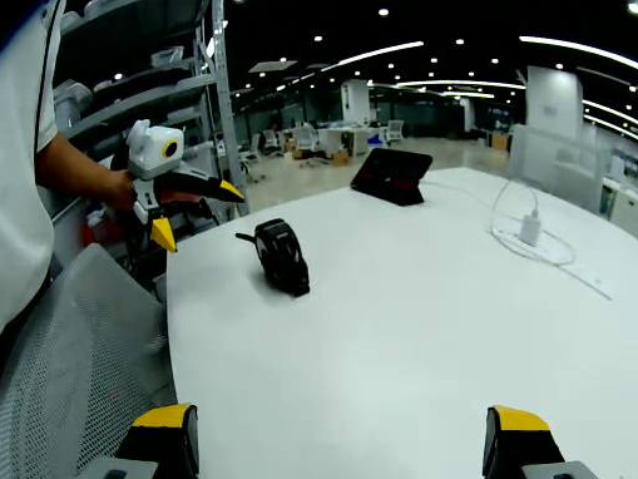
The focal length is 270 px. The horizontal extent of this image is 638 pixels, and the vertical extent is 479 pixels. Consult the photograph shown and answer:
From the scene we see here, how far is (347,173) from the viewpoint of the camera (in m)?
3.698

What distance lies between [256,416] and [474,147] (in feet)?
19.001

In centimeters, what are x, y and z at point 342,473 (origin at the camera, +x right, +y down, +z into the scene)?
(1.3, 16.7, 13.6)

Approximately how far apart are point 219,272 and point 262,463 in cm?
32.3

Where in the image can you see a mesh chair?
[77, 386]

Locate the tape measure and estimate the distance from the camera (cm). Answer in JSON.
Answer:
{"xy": [281, 253], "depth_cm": 33.8}

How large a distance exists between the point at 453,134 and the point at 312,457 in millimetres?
6198

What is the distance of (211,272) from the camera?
1.407 feet

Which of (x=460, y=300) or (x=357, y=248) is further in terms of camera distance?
(x=357, y=248)

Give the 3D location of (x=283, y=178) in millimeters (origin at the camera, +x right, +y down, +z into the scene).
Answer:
(-528, -914, 3881)

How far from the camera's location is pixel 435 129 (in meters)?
5.147

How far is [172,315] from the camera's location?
1.103 ft

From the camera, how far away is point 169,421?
0.078 meters

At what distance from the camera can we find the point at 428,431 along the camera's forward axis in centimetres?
15.5

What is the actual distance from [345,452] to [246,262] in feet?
1.125

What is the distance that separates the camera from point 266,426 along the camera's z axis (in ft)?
0.588

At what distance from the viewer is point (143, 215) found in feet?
0.913

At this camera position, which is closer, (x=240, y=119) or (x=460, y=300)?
(x=460, y=300)

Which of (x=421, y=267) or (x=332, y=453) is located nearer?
(x=332, y=453)
